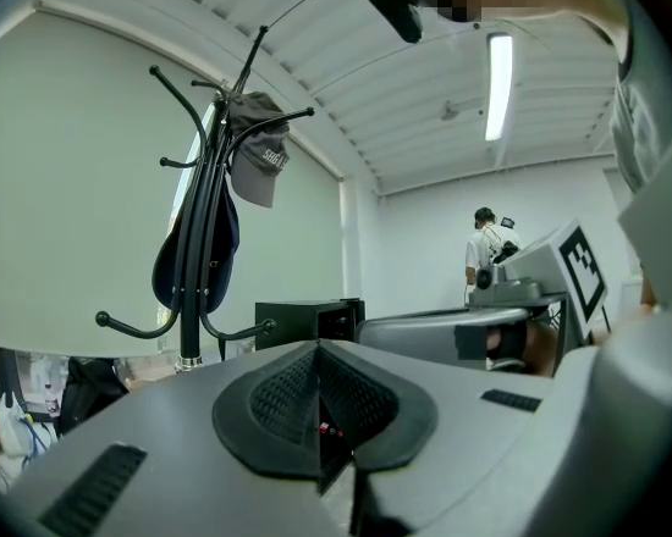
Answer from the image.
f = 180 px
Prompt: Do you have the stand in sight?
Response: Yes

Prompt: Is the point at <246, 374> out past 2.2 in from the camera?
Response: Yes

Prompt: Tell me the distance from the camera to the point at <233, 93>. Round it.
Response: 11 in

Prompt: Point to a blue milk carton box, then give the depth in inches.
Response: I don't see a blue milk carton box.

